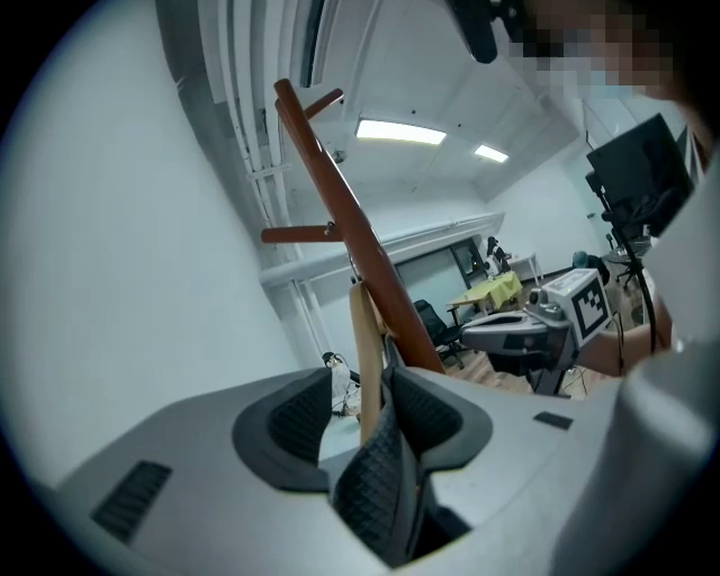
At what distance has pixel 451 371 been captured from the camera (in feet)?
5.899

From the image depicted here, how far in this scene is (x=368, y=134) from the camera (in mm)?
1196

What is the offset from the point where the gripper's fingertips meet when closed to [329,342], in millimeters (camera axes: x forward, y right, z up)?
(1729, -354, -575)

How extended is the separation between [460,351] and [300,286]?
2.327 m

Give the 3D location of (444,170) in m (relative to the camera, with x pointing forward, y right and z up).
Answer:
(2.668, 1.625, 2.229)

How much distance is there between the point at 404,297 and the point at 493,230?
14.942ft

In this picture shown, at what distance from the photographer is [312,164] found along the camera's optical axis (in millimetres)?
170

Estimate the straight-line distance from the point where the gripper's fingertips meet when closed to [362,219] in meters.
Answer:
0.129

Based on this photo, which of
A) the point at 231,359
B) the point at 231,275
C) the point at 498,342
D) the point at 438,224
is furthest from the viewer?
the point at 438,224

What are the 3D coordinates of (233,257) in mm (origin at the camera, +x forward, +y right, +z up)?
(1010, -876, 207)

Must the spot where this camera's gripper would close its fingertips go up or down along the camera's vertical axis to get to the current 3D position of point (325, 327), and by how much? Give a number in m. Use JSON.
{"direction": "down", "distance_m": 0.413}

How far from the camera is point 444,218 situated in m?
2.736

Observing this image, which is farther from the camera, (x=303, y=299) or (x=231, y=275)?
(x=303, y=299)

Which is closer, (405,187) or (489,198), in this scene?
(405,187)

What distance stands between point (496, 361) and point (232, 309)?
1.045 m

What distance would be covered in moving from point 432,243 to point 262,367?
2660 millimetres

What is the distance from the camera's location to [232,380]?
0.536 m

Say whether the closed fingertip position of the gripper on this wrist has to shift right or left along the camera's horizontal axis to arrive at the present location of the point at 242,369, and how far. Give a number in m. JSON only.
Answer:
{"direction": "left", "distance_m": 0.557}

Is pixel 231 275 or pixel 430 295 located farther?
pixel 430 295

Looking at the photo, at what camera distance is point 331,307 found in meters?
2.054

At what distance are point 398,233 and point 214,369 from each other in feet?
6.924

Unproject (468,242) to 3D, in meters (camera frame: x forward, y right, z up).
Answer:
(3.210, 2.325, 0.953)

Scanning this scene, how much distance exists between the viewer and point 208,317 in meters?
0.537

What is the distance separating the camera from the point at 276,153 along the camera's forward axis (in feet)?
3.377

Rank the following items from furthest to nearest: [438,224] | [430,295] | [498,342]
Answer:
[430,295] → [438,224] → [498,342]

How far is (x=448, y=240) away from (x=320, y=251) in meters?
2.155

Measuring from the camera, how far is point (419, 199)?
8.721 ft
